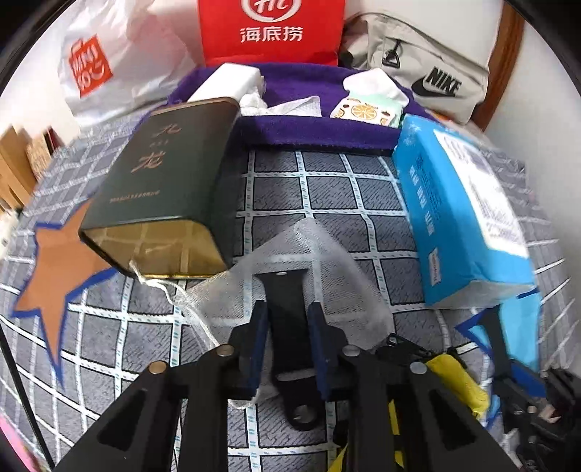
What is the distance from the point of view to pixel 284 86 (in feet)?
0.878

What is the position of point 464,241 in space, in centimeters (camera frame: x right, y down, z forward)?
(9.5, -0.6, 9.2)

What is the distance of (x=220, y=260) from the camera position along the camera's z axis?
0.366 ft

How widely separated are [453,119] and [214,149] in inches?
19.66

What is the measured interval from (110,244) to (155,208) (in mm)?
42

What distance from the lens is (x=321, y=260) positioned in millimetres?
141

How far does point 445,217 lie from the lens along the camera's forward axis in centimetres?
10.9

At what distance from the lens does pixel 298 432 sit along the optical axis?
9.1 cm

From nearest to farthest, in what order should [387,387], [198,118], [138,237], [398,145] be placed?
1. [387,387]
2. [138,237]
3. [198,118]
4. [398,145]

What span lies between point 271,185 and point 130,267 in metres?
0.119

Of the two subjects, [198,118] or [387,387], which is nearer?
[387,387]

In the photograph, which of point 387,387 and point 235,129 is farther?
point 235,129

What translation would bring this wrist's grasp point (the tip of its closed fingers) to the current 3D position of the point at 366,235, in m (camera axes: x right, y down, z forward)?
(0.057, -0.047, 0.021)

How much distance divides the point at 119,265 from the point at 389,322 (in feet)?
0.564

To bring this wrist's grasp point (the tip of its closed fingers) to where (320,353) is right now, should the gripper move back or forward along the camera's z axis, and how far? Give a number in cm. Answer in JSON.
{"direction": "back", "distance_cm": 5.1}

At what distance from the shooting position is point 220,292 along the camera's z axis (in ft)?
0.411

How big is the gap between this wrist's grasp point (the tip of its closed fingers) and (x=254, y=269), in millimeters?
32

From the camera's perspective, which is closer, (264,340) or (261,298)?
(264,340)

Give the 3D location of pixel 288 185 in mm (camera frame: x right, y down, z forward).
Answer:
(1, -53, 171)

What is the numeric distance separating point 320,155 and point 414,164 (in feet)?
0.277

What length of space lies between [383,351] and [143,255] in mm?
142

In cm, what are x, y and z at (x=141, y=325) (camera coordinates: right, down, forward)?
(-9.1, 4.6, 11.2)

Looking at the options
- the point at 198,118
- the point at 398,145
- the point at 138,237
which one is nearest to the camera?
the point at 138,237

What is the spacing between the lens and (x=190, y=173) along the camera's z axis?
0.089 m

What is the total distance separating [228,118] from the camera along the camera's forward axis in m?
0.121

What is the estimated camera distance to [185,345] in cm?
11.0

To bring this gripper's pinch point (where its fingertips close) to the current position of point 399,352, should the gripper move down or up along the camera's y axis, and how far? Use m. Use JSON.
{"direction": "down", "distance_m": 0.023}
